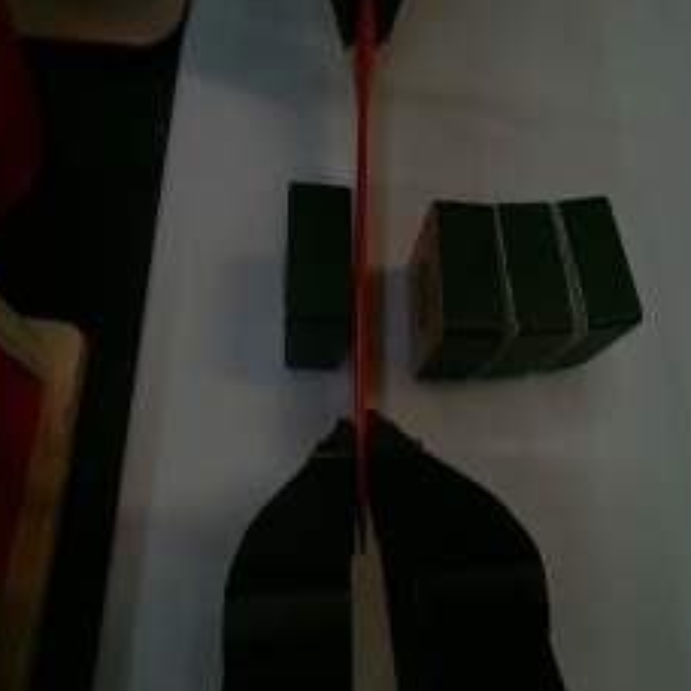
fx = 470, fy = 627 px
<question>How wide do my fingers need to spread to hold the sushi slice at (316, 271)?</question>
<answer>1.8 centimeters</answer>
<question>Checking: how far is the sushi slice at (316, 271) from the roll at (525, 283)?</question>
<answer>5.9 centimeters</answer>
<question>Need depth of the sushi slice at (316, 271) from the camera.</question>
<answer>13.0 centimeters</answer>
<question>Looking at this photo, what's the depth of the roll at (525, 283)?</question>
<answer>13.2 centimeters</answer>
